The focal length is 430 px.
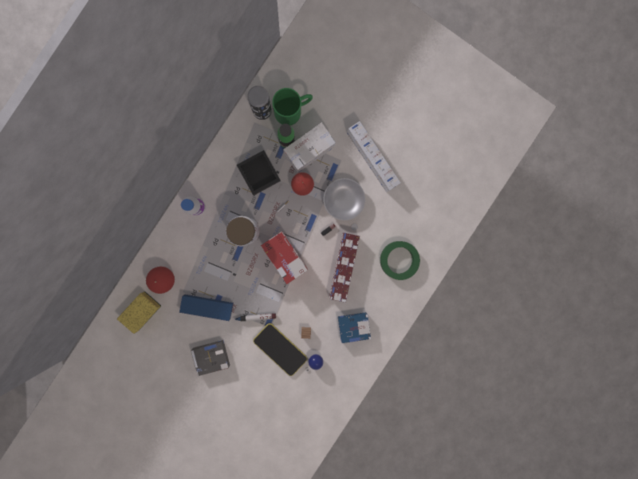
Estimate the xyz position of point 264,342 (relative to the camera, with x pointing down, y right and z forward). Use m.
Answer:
(0.288, -0.153, 1.195)

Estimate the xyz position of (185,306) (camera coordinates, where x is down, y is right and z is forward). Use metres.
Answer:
(0.182, -0.364, 1.160)

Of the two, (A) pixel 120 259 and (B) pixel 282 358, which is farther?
(A) pixel 120 259

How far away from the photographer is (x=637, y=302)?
7.137 feet

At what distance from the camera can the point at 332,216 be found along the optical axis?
3.864ft

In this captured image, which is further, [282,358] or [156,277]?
[282,358]

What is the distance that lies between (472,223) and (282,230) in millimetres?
547

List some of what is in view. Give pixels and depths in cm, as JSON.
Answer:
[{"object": "ball", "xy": [316, 362], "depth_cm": 117.2}, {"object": "phone", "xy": [280, 349], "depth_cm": 119.8}, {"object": "box", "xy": [309, 148], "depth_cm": 112.2}]

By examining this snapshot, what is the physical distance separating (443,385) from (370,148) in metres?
1.47

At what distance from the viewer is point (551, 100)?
2.12 meters

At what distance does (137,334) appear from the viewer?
1184 mm

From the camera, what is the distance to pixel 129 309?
1147mm

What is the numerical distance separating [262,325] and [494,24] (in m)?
1.88

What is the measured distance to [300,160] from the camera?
1.12m

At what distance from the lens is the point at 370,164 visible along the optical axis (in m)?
1.17

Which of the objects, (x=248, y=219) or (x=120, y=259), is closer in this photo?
(x=248, y=219)

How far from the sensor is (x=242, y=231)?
1075mm

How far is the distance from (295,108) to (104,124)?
0.51 m
